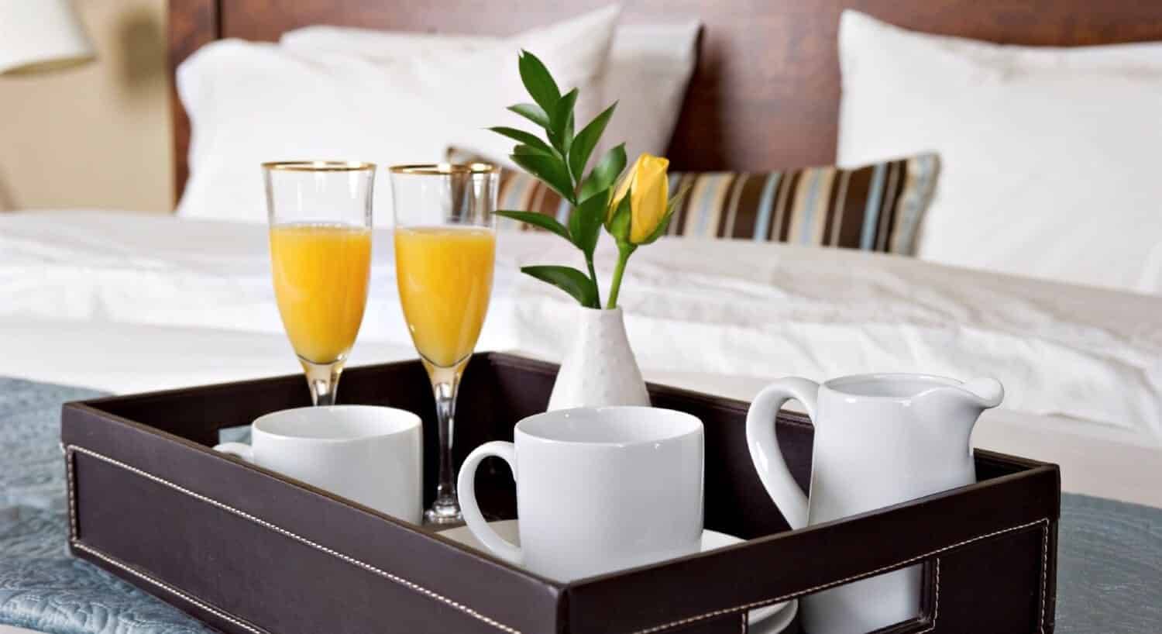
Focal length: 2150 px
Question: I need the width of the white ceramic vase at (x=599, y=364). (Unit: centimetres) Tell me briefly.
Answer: Around 5 cm across.

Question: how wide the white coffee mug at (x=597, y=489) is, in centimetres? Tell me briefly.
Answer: Close to 8 cm.

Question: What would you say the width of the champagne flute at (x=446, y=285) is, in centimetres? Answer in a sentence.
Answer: I'd estimate 5 cm.

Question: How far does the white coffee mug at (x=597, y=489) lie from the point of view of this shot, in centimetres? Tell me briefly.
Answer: 100 cm or so.

